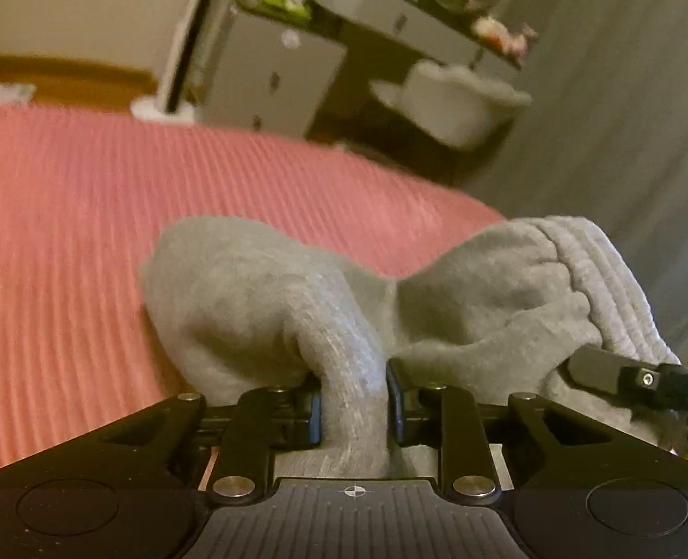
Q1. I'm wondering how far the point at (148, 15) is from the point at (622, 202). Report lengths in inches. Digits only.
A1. 74.8

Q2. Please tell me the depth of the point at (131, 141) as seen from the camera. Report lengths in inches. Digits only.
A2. 16.1

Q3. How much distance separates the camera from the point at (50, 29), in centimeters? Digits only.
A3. 111.4

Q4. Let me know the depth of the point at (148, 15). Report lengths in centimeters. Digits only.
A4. 126.0

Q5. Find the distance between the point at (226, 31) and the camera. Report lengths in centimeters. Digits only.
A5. 113.4

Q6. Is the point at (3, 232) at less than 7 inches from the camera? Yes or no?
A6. No.

